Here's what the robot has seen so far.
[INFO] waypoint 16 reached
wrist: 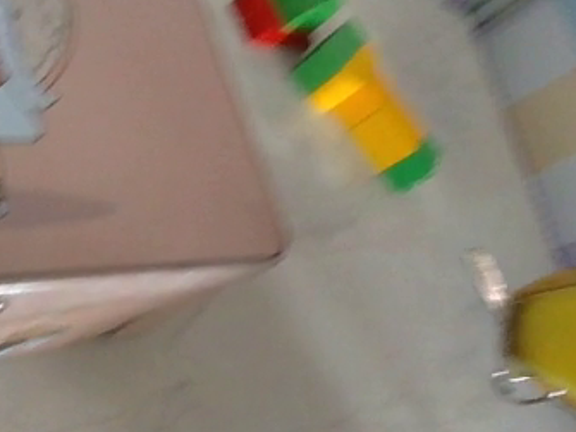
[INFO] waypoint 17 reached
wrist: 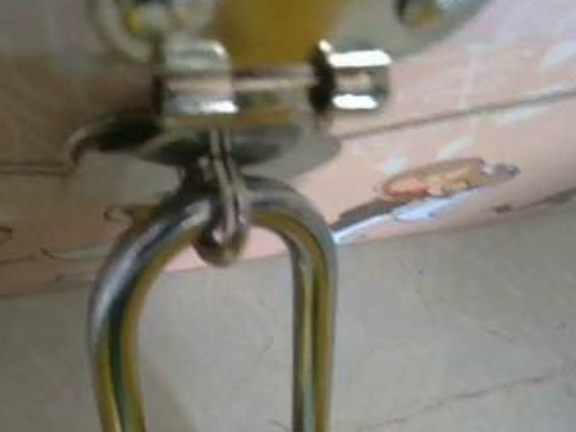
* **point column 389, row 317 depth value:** 122 mm.
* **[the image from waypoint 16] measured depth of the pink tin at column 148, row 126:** 218 mm.
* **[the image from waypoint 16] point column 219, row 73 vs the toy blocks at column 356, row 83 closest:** Point column 219, row 73.
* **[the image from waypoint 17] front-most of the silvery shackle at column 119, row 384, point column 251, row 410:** The silvery shackle at column 119, row 384.
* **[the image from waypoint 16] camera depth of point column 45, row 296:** 171 mm.
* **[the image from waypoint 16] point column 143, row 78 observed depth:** 226 mm.
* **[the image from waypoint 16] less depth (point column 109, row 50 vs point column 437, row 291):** Point column 109, row 50.
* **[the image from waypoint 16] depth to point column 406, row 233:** 493 mm.
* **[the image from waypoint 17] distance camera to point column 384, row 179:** 84 mm.
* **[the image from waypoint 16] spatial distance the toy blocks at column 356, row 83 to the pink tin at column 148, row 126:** 272 mm.
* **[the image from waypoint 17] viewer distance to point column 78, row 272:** 89 mm.
